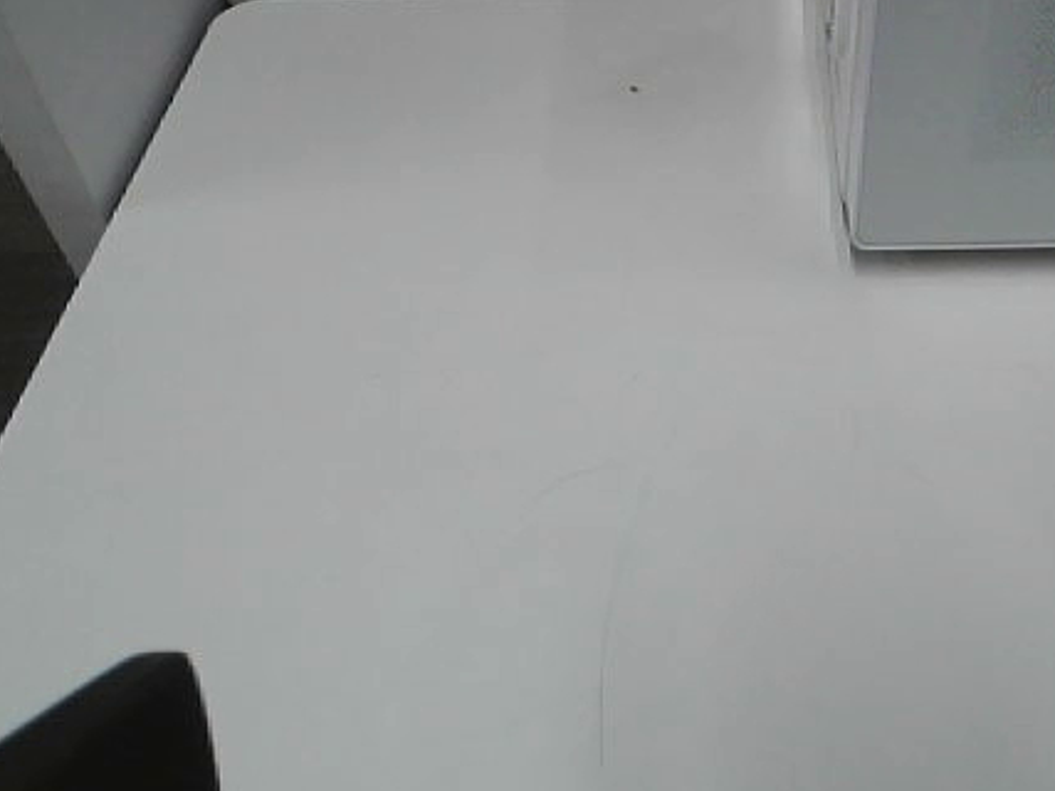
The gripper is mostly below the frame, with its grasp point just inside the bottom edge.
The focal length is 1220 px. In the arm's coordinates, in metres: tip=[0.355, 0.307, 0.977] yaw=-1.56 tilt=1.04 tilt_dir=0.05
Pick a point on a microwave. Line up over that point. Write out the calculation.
Microwave: at (1046, 77)
Spot straight below the gripper: below the picture
Error right in the picture ≈ 0.126 m
Error up in the picture ≈ 0.344 m
Picture right, in the arm's axes = (cos(yaw), sin(yaw)) = (cos(-1.56), sin(-1.56)) = (0.011, -1.000)
Picture up, in the arm's axes = (-sin(yaw), cos(yaw)) = (1.000, 0.011)
Move = error right * picture right + error up * picture up = 0.126 * (0.011, -1.000) + 0.344 * (1.000, 0.011) = (0.345, -0.122) m
New position = tip + move = (0.355, 0.307) + (0.345, -0.122) = (0.700, 0.185) m
Distance to move = sqrt(0.345^2 + (-0.122)^2) = 0.366 m
Lined up to begin with (within 0.02 m)? 0.366 >= 0.02, so no
